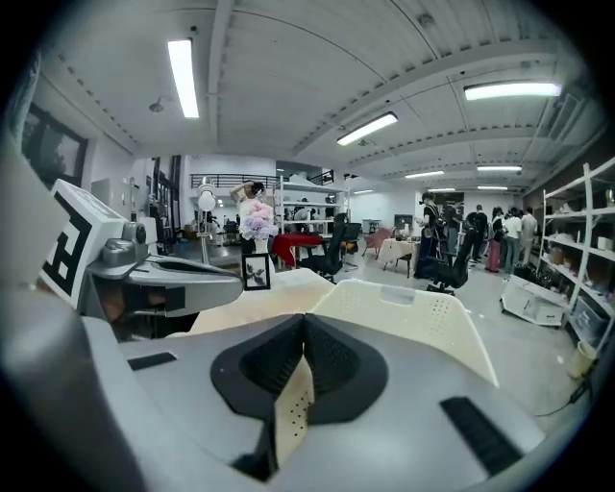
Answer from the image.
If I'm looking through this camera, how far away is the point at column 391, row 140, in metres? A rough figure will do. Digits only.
2.6

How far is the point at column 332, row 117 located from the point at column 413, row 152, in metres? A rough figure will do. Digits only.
2.3

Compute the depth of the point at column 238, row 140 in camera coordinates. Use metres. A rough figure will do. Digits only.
2.7

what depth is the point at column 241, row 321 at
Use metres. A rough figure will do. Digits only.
0.4

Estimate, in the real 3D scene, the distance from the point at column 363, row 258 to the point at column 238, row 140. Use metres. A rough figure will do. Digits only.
4.2

